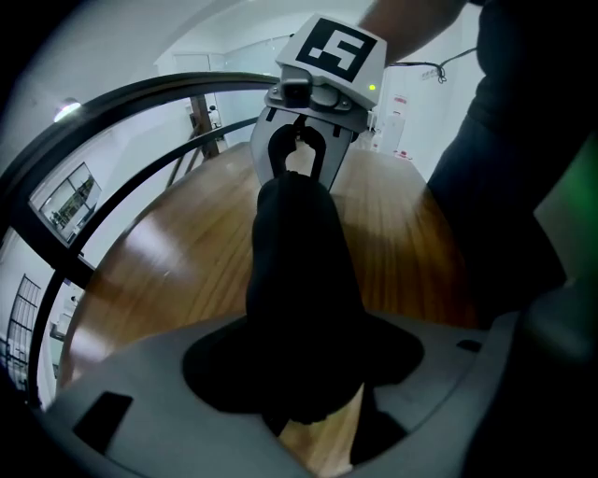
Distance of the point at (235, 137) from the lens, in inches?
Depth: 109.5in.

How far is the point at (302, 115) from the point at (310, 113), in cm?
Estimated: 0.9cm.

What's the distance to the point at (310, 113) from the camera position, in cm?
About 11.0cm.

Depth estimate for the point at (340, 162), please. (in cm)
Estimated at 13.2cm.

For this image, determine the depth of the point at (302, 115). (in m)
It's roughly 0.114m from the lens.

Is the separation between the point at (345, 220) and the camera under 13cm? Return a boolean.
False

